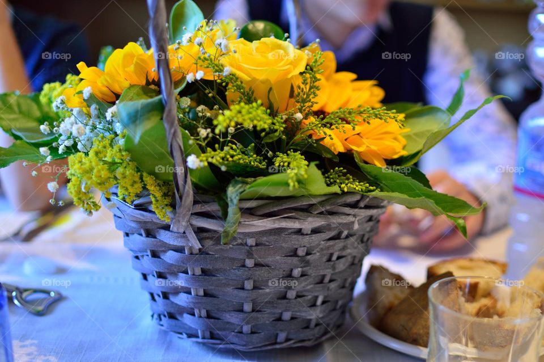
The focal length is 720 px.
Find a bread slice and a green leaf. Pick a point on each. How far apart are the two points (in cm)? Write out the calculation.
Bread slice: at (468, 268), depth ≈ 67.3 cm
Green leaf: at (416, 195), depth ≈ 56.7 cm
Offset across the image ≈ 9.9 cm
Depth offset = 67.3 - 56.7 = 10.6 cm
Distance = √(offset across the image² + depth offset²) = √(9.9² + 10.6²) = 14.5 cm
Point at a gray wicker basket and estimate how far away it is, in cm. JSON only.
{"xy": [255, 268], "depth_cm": 56.4}
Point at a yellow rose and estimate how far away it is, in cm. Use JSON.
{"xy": [267, 69], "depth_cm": 54.7}
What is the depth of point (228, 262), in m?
0.561
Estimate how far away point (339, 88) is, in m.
0.636
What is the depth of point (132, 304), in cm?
68.8
